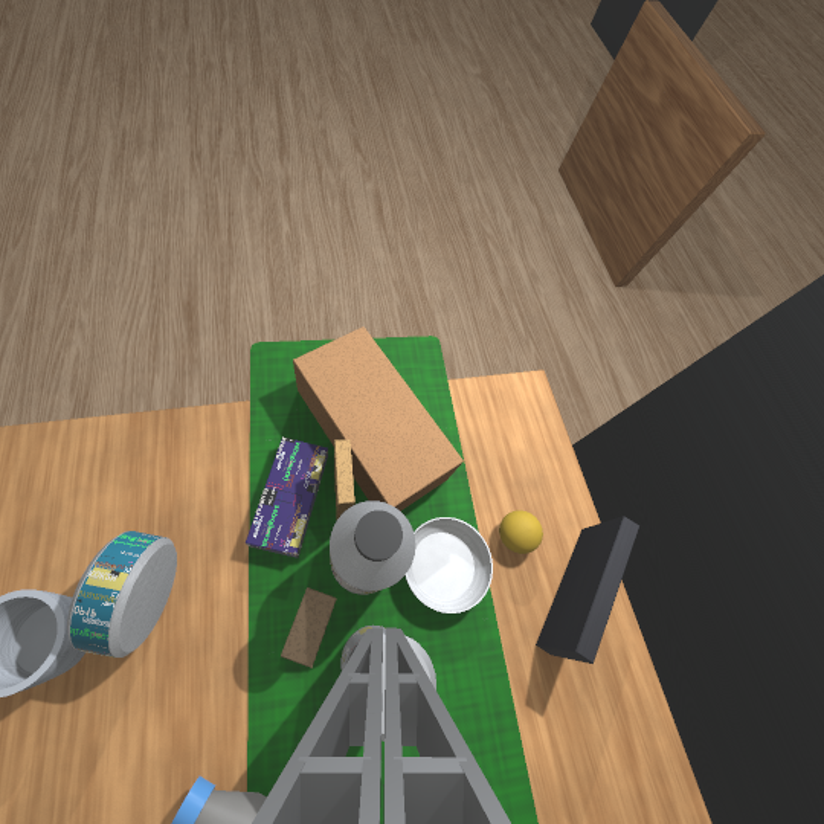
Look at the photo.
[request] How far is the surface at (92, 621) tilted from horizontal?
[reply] Roughly 29 degrees
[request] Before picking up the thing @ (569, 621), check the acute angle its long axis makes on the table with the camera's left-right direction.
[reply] Roughly 59 degrees
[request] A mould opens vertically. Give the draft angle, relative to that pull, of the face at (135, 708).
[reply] Roughly 90 degrees
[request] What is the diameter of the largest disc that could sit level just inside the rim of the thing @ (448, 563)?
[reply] Roughly 7.8 cm
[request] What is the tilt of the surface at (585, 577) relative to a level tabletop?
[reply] Roughly 90 degrees
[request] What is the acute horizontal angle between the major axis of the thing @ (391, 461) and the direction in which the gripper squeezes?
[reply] Roughly 56 degrees
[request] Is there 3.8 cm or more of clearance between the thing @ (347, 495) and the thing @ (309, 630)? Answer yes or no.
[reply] Yes
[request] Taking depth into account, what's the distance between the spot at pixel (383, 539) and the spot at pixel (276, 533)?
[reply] Roughly 14.5 cm
